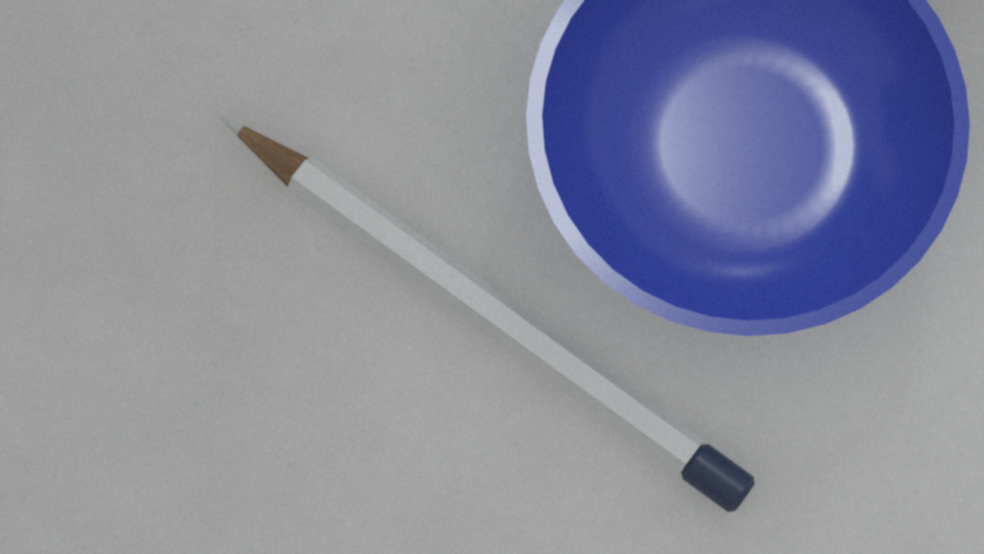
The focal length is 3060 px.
how far is it the point at x=400, y=146 to the bowl at x=748, y=152 Answer: 2.7 in
What's the range from the camera to the bowl at x=748, y=152? Answer: 23.8 in
Tell me if the point at x=400, y=146 is nearer to the camera than 50 in. True or false? Answer: True
Depth estimate for the point at x=882, y=162, please. Answer: 23.7 in
please estimate depth for the point at x=758, y=311 Answer: 23.1 in
